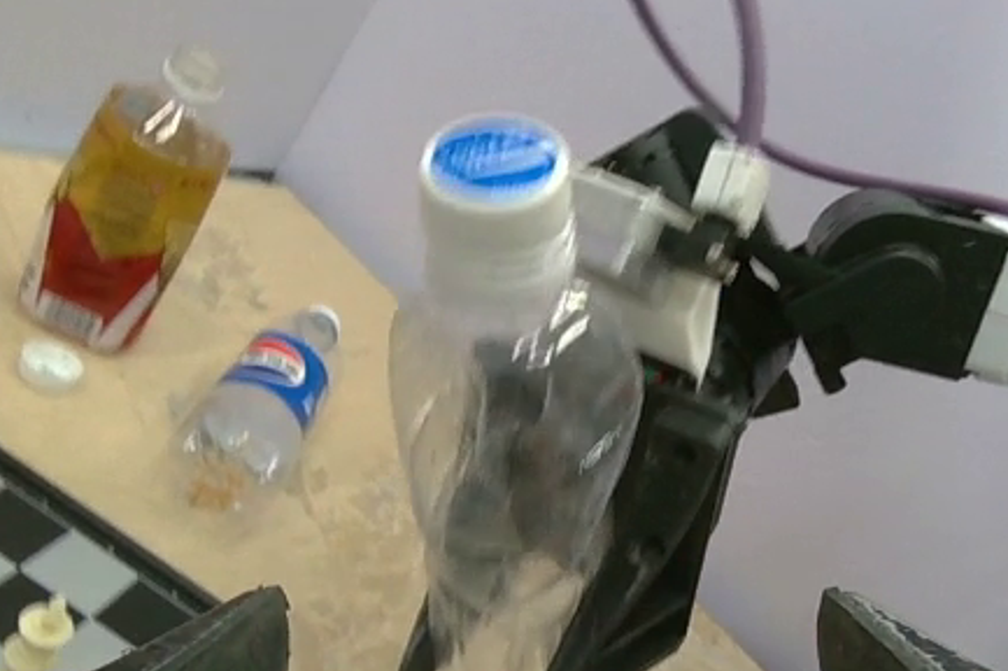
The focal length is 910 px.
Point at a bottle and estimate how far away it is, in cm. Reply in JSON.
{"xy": [143, 178], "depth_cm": 48.5}
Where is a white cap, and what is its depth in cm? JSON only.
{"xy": [494, 168], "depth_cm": 17.8}
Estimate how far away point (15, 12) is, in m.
0.603
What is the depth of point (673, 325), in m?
0.276
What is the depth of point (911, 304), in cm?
32.7
